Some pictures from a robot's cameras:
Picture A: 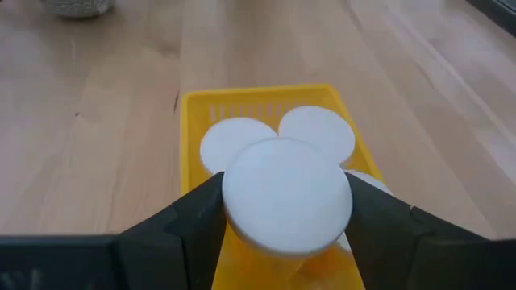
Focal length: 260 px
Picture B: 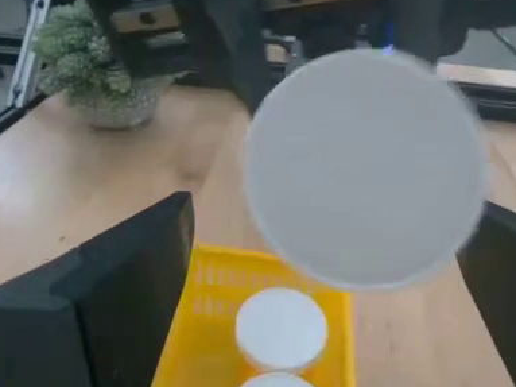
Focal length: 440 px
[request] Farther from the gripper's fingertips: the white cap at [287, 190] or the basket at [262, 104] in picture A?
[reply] the basket
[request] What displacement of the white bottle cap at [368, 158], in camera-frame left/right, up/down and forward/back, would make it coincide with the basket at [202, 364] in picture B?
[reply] left 6.2 cm / down 12.8 cm / forward 18.9 cm
